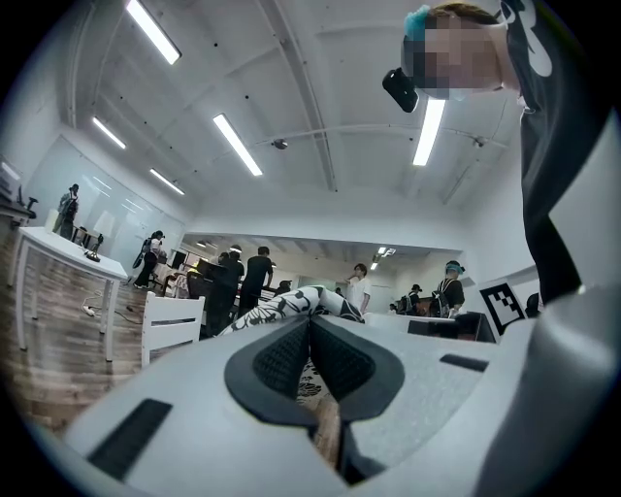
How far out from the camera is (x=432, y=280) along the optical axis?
3.466 m

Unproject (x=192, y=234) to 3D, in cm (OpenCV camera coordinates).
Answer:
(-432.7, -41.6, 463.2)

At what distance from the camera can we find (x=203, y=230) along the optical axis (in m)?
4.310

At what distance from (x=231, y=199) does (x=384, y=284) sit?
21.428 feet

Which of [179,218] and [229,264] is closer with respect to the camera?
[229,264]

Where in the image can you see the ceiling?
(320, 98)

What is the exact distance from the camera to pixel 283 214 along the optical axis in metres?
3.513

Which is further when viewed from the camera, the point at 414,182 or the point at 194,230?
the point at 194,230

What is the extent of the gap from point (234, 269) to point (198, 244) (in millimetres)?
5061

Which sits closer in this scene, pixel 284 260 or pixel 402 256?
pixel 402 256

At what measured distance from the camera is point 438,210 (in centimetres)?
246.3

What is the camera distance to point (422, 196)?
8.710 feet

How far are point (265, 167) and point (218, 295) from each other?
3100 mm

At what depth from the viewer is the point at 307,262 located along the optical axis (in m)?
5.971

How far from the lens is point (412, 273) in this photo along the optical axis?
472.0 centimetres

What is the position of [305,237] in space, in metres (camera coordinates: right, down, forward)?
(-0.066, -0.178, 3.129)

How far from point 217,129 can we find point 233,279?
309.2cm

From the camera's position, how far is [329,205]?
3.238m
